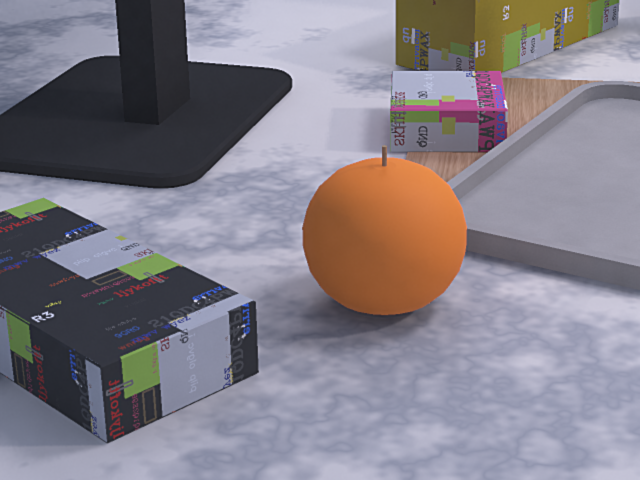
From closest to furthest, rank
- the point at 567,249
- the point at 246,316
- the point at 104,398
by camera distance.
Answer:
the point at 104,398 → the point at 246,316 → the point at 567,249

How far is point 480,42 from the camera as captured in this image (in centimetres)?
104.9

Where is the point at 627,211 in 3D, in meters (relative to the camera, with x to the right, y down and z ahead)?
(0.177, -0.016, 0.836)

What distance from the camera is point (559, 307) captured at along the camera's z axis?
73.8 centimetres

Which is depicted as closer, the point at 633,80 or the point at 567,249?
the point at 567,249

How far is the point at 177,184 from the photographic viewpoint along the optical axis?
889 millimetres

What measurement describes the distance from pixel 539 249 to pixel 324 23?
1.608 ft

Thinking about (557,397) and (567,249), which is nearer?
(557,397)

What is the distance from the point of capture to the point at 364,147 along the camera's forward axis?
94.9cm

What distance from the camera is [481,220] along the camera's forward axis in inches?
32.59

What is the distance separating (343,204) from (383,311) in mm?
58

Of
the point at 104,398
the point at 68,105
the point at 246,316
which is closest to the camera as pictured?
the point at 104,398

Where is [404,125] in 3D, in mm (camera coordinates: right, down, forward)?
(54, -73, 928)

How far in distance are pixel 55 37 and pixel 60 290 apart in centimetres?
55.4

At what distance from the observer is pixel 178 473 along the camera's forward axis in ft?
1.991

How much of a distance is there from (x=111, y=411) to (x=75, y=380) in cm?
2.2

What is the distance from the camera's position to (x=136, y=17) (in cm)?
93.8

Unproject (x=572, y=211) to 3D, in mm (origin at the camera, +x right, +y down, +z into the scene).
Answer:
(146, -16, 837)

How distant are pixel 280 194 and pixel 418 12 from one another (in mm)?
256

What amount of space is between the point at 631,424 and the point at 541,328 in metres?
0.094

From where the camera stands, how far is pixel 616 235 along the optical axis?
31.73 inches

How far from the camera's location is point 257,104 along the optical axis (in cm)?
99.9

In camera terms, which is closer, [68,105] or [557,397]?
[557,397]
